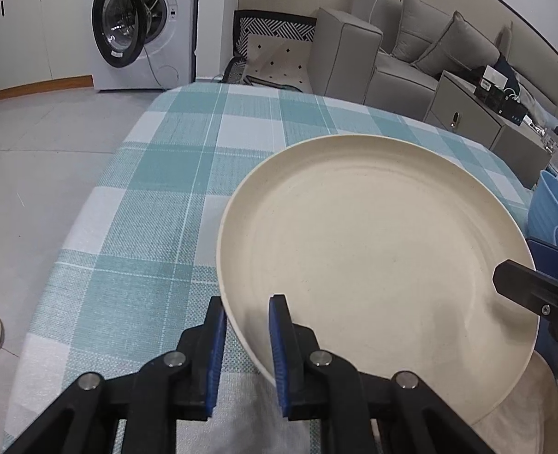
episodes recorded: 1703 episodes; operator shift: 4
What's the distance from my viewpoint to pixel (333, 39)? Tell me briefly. 1052 millimetres or so.
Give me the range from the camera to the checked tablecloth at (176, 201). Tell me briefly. Roughly 224 millimetres from the viewpoint.
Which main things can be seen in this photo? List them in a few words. Plate, checked tablecloth, gripper, washing machine, chair, sofa, cushions
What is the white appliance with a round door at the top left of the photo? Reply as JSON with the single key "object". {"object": "washing machine"}
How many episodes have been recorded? 1703 episodes
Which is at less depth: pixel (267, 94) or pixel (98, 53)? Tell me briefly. Should be pixel (267, 94).
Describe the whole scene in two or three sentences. A large cream plate is tilted up near black gripper fingers above a table with a blue and white checked cloth. Behind the table are a washing machine, a chair and a grey sofa with cushions. More dishes and something blue are partly visible at the right edge.
